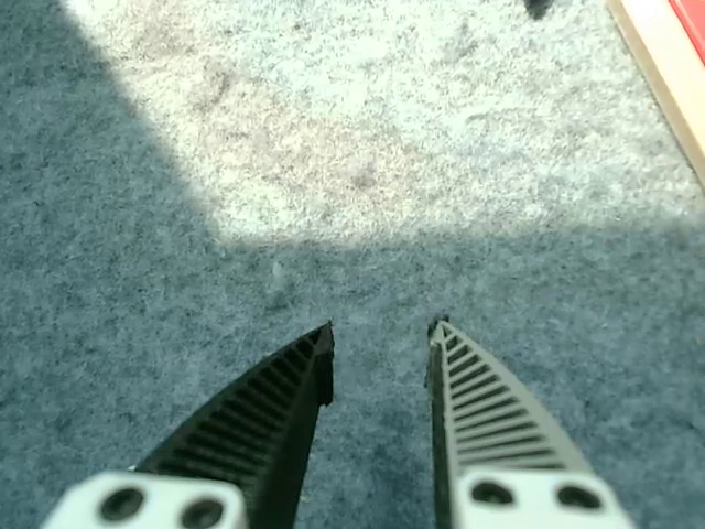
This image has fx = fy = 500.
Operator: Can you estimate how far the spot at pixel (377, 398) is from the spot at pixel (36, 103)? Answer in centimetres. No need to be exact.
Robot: Best guess: 18 cm.
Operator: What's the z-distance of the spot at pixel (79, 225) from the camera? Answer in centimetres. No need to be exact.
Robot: Approximately 18 cm.
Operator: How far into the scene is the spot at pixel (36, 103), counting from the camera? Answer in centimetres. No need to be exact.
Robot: Around 20 cm.
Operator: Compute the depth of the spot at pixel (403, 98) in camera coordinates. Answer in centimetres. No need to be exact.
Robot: 16 cm.
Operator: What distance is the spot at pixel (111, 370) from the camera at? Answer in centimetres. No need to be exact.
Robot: Its depth is about 17 cm.
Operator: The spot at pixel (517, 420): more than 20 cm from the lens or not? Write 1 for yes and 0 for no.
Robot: 0
